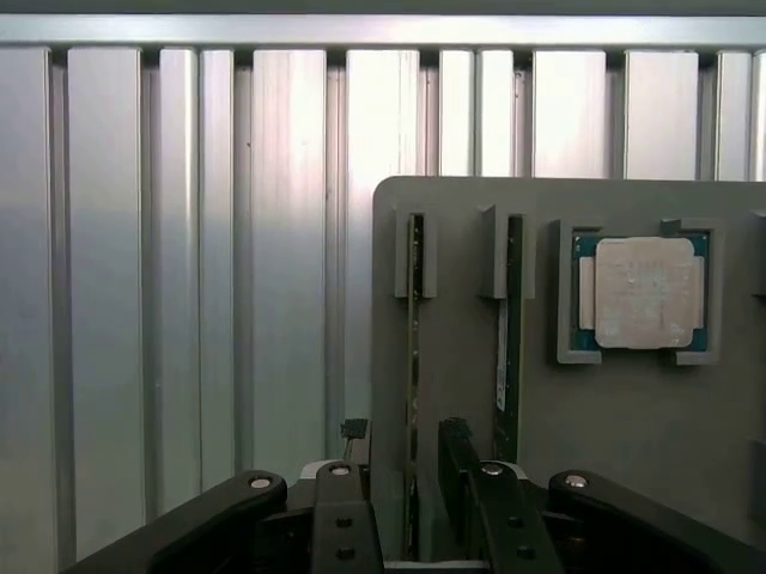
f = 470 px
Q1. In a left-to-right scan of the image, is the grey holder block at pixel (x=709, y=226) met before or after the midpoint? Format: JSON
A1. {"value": "after"}

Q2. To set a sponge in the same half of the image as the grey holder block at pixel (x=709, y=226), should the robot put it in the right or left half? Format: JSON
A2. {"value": "right"}

